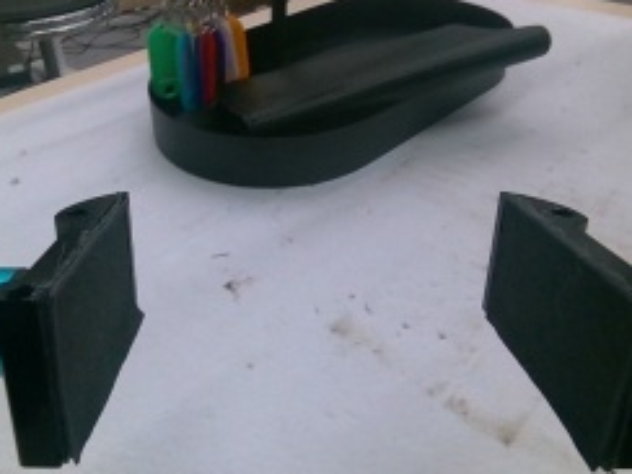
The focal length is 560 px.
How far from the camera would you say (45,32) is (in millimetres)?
982

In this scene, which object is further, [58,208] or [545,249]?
[58,208]

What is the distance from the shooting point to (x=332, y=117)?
0.991ft

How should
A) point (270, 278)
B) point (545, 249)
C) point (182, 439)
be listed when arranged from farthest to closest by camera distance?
point (270, 278)
point (182, 439)
point (545, 249)

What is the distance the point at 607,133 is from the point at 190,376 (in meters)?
0.295

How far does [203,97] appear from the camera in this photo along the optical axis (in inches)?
13.15

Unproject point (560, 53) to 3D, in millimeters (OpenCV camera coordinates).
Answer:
(195, -148, 467)

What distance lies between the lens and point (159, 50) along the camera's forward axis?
1.048 ft

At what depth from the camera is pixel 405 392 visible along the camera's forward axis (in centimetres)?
20.3

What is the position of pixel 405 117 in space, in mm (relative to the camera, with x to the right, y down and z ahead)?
(51, -69, 331)

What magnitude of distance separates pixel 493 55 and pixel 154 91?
199 mm

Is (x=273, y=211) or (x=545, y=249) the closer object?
(x=545, y=249)

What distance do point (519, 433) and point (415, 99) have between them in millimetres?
202

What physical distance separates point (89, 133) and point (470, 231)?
239 mm

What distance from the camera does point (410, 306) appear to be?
0.774 feet

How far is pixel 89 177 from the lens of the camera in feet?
1.011

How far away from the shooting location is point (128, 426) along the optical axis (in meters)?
0.186

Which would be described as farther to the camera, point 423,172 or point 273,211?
point 423,172

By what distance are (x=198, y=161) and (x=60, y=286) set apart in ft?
0.776

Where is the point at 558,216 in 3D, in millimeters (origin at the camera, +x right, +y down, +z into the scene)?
(40, -4, 99)

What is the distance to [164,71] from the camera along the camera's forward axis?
0.325 meters

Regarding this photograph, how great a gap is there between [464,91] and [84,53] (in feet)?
7.151

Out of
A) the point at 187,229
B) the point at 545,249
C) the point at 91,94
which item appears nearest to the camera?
the point at 545,249
